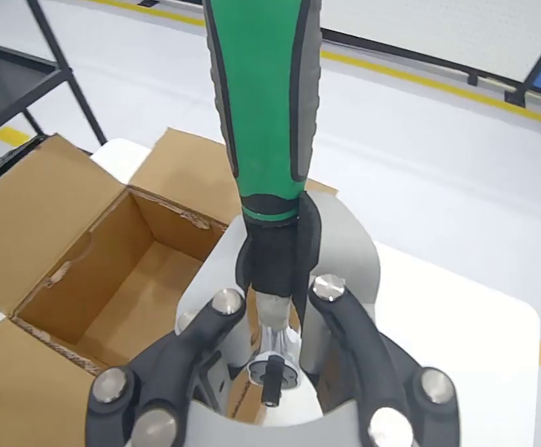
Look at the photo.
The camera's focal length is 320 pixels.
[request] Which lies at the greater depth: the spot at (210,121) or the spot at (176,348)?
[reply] the spot at (210,121)
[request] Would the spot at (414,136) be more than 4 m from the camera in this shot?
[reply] no
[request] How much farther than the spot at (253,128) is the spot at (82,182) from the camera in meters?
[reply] about 0.378 m
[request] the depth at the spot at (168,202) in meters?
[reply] about 0.481 m
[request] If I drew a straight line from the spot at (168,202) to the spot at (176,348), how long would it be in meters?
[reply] about 0.428 m
